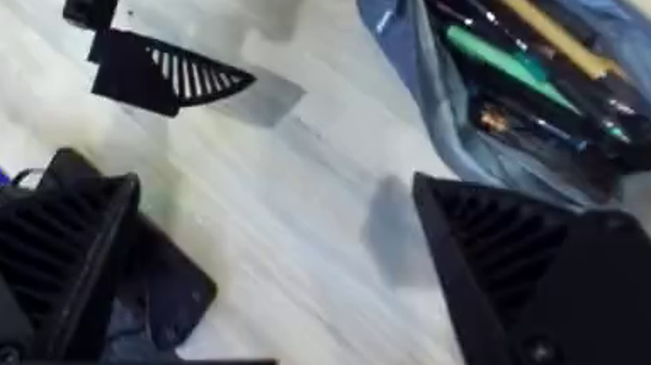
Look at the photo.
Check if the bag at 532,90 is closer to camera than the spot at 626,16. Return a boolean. false
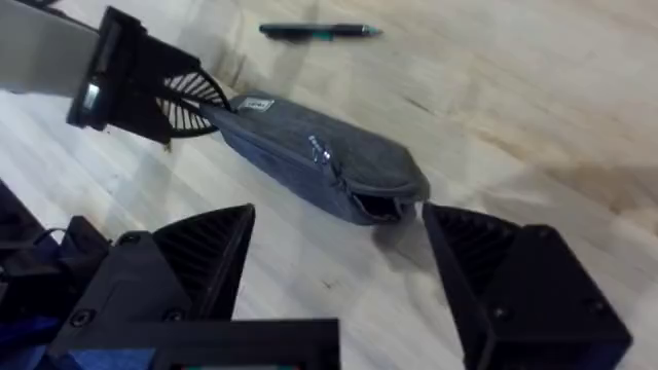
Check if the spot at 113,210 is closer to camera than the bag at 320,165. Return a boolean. false
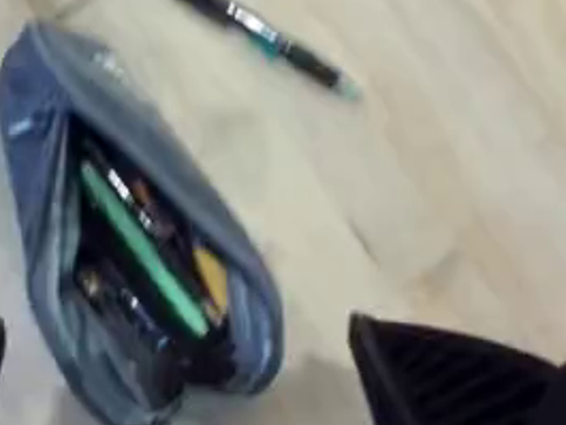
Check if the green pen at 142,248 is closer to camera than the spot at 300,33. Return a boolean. true
